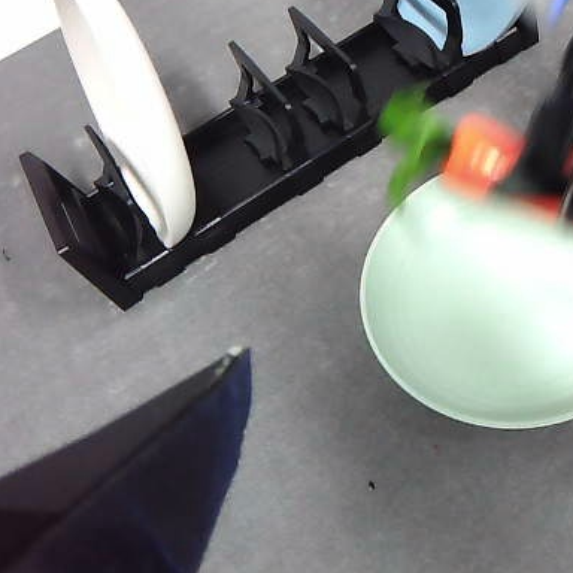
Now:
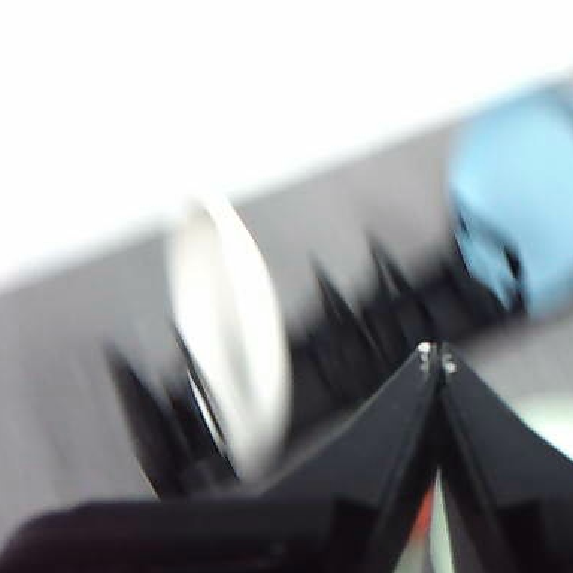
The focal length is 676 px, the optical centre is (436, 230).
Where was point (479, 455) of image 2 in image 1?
on the gripper
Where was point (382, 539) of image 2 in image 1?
on the gripper
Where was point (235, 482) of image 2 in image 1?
[160, 266]
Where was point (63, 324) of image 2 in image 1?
out of view
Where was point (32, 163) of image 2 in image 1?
out of view
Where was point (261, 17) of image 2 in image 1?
out of view
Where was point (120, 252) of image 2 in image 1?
[34, 45]
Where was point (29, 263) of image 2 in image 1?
out of view
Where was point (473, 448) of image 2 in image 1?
on the gripper
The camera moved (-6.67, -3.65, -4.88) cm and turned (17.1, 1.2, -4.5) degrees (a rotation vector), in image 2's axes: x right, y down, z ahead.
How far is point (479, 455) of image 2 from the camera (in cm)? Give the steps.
In image 1: it moves with the camera, so can't triangulate
Depth ≈ 8.9 cm
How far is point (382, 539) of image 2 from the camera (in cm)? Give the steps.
In image 1: it moves with the camera, so can't triangulate
Depth ≈ 7.8 cm
